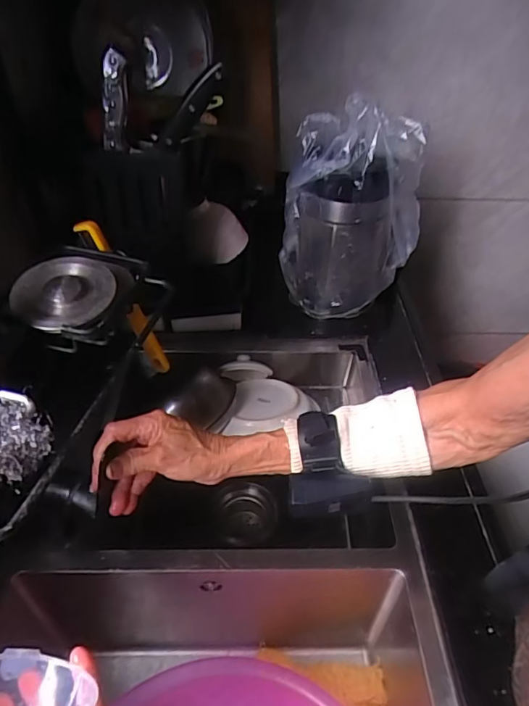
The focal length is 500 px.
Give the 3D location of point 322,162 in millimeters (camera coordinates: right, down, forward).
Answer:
(82, -271, 702)

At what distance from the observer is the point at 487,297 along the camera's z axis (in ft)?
4.450

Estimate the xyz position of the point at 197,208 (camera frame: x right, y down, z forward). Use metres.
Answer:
(-0.102, -0.219, 0.751)

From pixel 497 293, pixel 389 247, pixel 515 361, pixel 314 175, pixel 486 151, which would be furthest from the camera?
pixel 497 293

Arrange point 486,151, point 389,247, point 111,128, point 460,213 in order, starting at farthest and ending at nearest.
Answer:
point 460,213, point 486,151, point 389,247, point 111,128

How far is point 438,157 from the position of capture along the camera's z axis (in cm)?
108.7

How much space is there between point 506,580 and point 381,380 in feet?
1.074

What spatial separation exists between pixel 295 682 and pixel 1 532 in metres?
0.394

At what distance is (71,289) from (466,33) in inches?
38.12

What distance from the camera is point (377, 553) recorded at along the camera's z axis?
0.537 meters

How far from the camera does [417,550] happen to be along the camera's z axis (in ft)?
1.764

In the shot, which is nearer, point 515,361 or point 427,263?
point 515,361

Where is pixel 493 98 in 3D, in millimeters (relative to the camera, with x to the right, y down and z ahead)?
(476, -527, 1028)

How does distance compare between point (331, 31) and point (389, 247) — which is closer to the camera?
point (389, 247)

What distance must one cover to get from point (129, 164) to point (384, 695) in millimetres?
698

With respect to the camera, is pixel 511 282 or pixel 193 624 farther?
pixel 511 282

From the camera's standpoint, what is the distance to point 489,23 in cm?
95.9

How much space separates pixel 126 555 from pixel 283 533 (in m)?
0.318

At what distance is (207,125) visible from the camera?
26.97 inches

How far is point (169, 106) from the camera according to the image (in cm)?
67.2

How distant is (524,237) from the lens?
124.9 centimetres

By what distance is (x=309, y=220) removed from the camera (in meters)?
0.770

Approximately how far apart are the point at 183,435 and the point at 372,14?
3.279 ft
